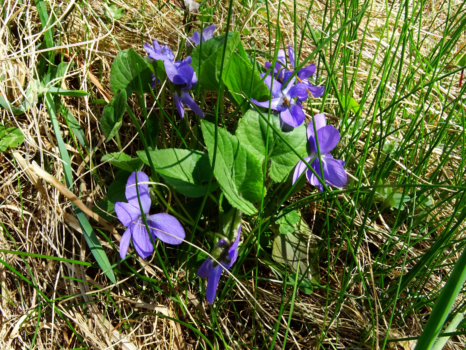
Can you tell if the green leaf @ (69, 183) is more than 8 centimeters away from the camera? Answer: yes
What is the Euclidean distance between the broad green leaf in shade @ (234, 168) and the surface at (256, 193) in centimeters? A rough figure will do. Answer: Somewhere around 1 centimeter.
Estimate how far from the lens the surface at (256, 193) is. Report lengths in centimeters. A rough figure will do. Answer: About 13 centimeters.
